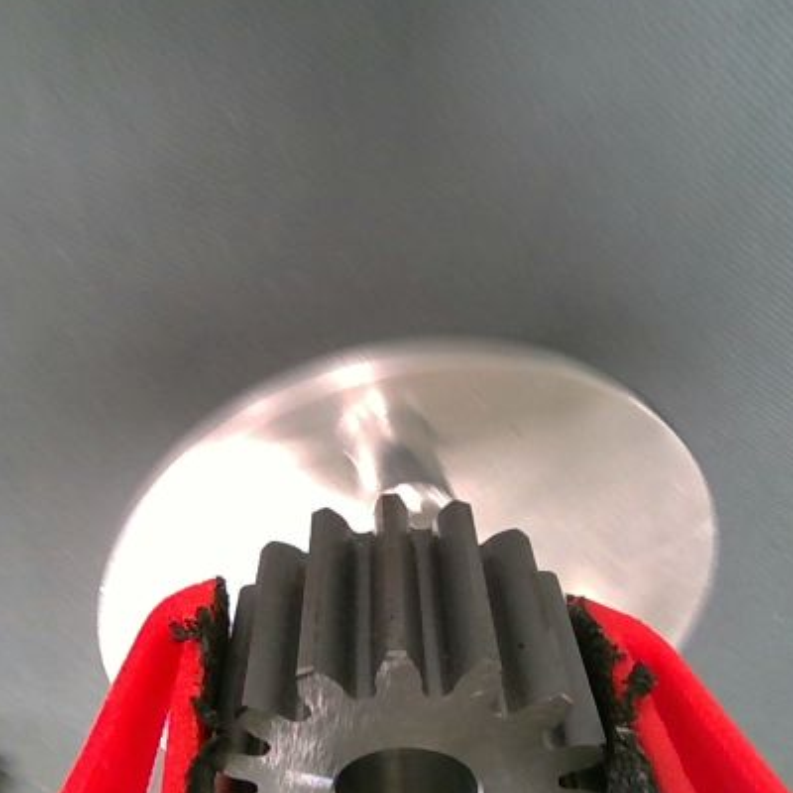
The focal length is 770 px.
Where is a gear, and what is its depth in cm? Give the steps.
Location: (411, 712)
Edges: (225, 691), (591, 697)
Span in pixels = sqrt((591 - 225)^2 + (697 - 691)^2) = 366 px
Real span ≈ 3.8 cm
Distance = focal length * real span / span in pixels = 770 * 3.8 / 366 = 8.0 cm
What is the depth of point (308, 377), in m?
0.137
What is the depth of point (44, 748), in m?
0.188
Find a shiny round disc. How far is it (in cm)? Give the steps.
Location: (516, 431)
Edges: (130, 515), (704, 483)
Span in pixels = sqrt((704 - 130)^2 + (515 - 483)^2) = 575 px
Real span ≈ 11.6 cm
Distance = focal length * real span / span in pixels = 770 * 11.6 / 575 = 15.5 cm
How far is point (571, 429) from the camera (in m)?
0.146
